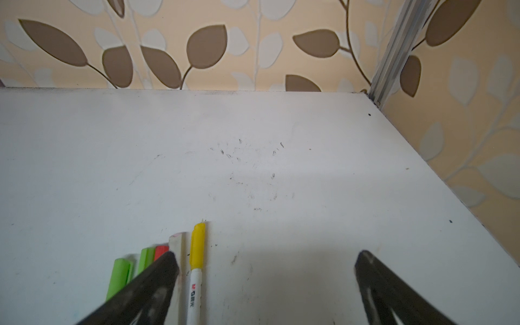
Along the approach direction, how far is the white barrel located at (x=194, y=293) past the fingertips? about 3.2 centimetres
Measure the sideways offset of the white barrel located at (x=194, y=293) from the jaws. left 6.1 centimetres
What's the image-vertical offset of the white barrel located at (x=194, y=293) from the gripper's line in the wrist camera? down 8.2 centimetres
